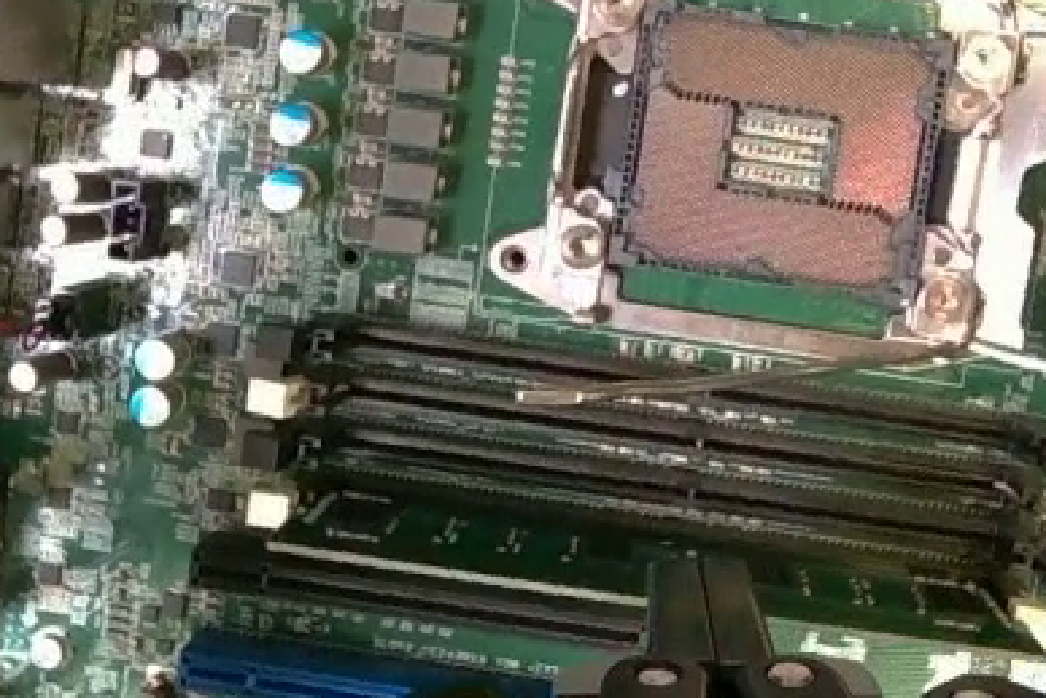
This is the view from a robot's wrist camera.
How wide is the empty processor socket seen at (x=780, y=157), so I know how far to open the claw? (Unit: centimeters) 6 centimetres.
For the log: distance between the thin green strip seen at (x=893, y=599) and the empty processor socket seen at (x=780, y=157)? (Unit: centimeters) 8 centimetres.
